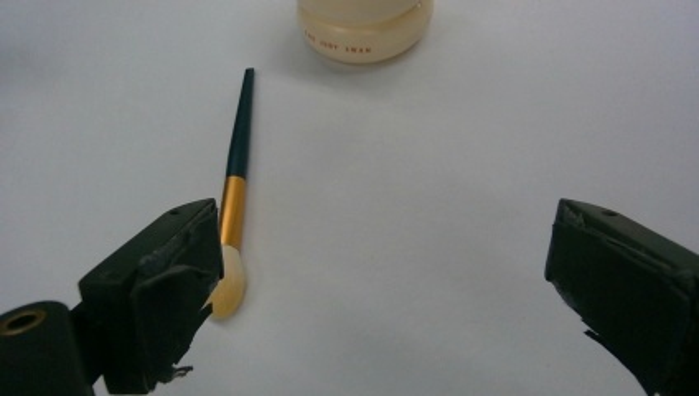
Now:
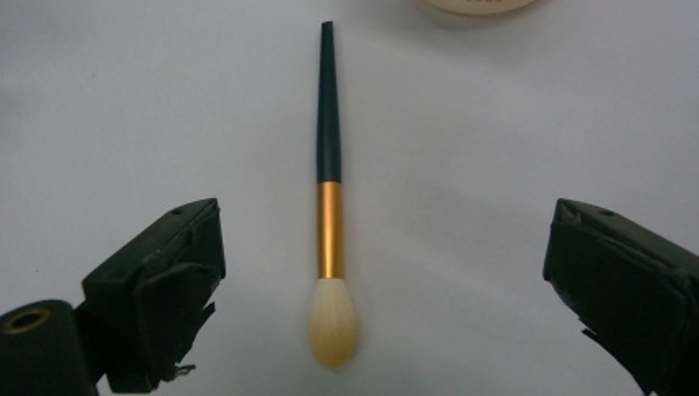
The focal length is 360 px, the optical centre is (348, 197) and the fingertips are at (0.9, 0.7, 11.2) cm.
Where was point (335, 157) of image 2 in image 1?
[242, 159]
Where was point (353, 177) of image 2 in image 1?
[259, 176]
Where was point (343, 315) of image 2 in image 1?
[232, 276]
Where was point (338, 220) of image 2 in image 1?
[240, 206]
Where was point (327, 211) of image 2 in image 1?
[230, 198]
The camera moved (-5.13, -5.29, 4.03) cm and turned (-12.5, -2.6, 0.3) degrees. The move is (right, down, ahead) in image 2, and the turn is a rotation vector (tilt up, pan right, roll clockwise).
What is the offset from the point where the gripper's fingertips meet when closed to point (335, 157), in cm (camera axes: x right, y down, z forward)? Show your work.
Same point in image 1: (242, 159)
Lens distortion: small
Without the rotation = (242, 159) rotated by (12.5, 2.6, -0.3) degrees = (255, 78)
Shift in x = 255 - 335 = -80 px
Pixels from centre = 255 - 348 = -93 px
Depth = (focal length · move right - pixels from centre · move ahead) / shift = (360 · (-5.13) - (-93) · 4.03) / (-80) = (-1846.8 - (-374.79)) / (-80) = -1472.01 / (-80) = 18.4 cm
Right of the camera = (x - centre x) · depth / focal length = (335 - 348) · 18.4 / 360 = -0.7 cm
Down from the camera = (y - centre y) · depth / focal length = (157 - 197) · 18.4 / 360 = -2.0 cm
Offset = (right, down, depth) - fingertips = (-0.7, -2.0, 18.4) - (0.9, 0.7, 11.2) = (-1.6, -2.7, 7.2) cm
Would the fingertips close on that exact spot? no
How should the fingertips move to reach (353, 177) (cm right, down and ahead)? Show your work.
Same point in image 1: (259, 176)
Lens distortion: small
Without the rotation = (259, 176) rotated by (12.5, 2.6, -0.3) degrees = (273, 96)
Shift in y = 96 - 177 = -81 px
Pixels from centre = 96 - 197 = -101 px
Depth = (focal length · move down - pixels from centre · move ahead) / shift = (360 · (-5.29) - (-101) · 4.03) / (-81) = (-1904.4 - (-407.03)) / (-81) = -1497.37 / (-81) = 18.5 cm
Right of the camera = (x - centre x) · depth / focal length = (353 - 348) · 18.5 / 360 = 0.3 cm
Down from the camera = (y - centre y) · depth / focal length = (177 - 197) · 18.5 / 360 = -1.0 cm
Offset = (right, down, depth) - fingertips = (0.3, -1.0, 18.5) - (0.9, 0.7, 11.2) = (-0.6, -1.7, 7.3) cm
Would the fingertips close on that exact spot? no
